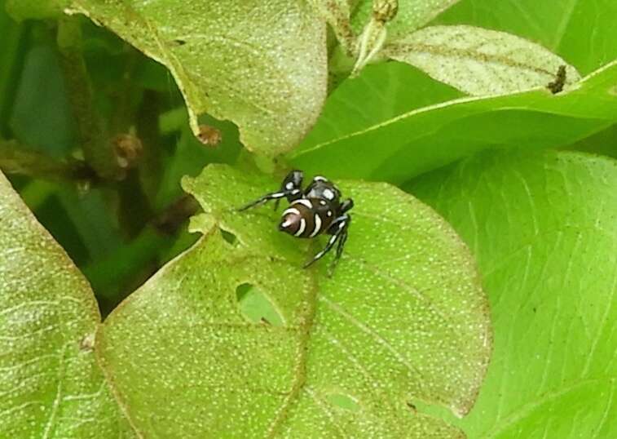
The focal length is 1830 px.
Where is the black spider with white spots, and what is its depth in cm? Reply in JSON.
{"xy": [312, 211], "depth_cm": 17.1}
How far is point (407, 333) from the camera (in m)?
0.161
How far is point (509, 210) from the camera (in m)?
0.180
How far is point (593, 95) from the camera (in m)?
0.164
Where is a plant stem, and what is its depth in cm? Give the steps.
Position in the image: (85, 104)
Endpoints: (62, 19), (107, 179)
Span in pixels = √((107 − 62)² + (179 − 19)²) = 166 px
Real span ≈ 1.7 cm
Distance from the camera = focal length × real span / span in pixels = 1830 × 1.7 / 166 = 18.7 cm
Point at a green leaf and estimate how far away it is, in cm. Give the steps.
Position in the image: (316, 329)
Endpoints: (98, 339), (486, 309)
Span in pixels = √((486 − 98)² + (339 − 309)²) = 389 px
Real span ≈ 3.4 cm
Distance from the camera = focal length × real span / span in pixels = 1830 × 3.4 / 389 = 16.0 cm
